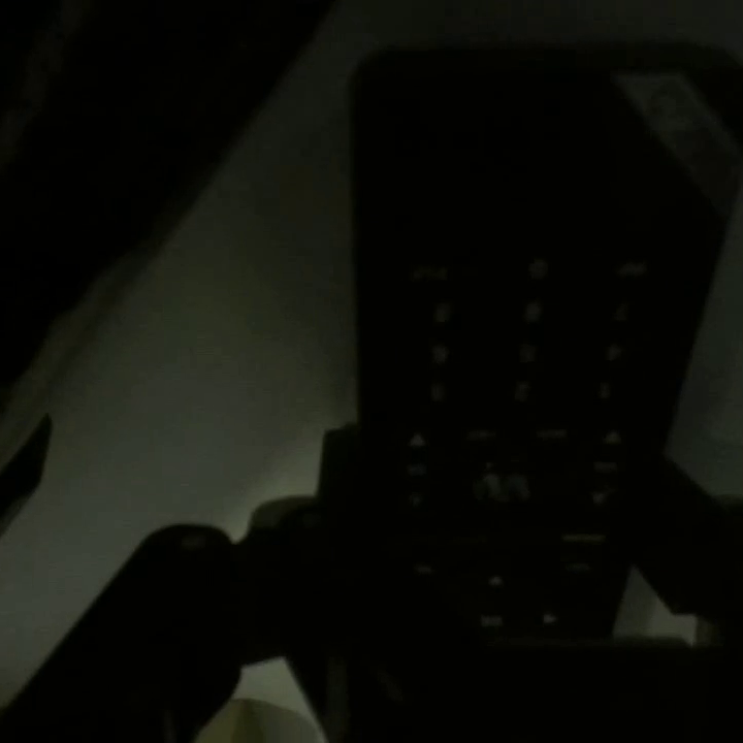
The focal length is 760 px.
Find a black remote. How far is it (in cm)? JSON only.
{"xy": [549, 158], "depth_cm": 10.9}
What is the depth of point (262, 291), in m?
0.137
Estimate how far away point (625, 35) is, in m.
0.109
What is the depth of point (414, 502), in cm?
14.5
